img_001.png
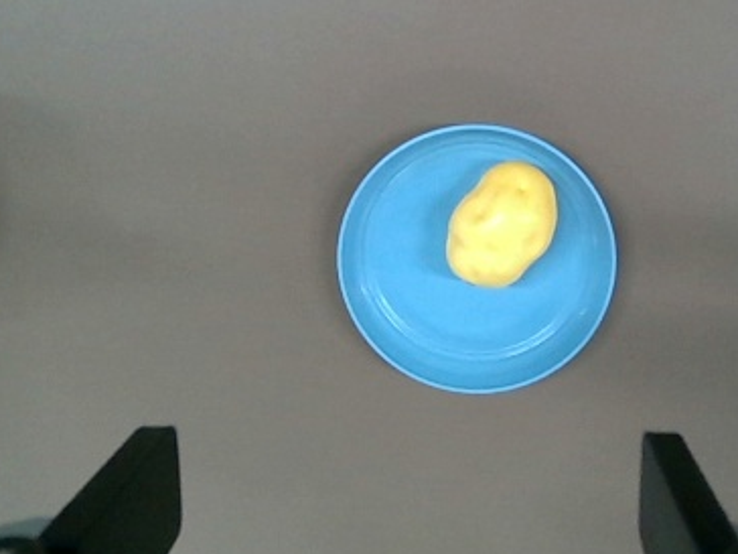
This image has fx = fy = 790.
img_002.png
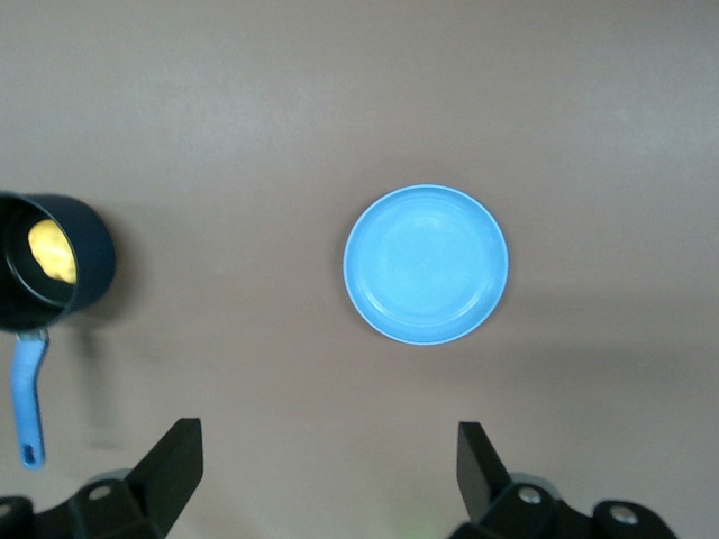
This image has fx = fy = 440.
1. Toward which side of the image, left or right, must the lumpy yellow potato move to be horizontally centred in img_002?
right
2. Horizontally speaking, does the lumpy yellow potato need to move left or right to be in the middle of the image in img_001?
left
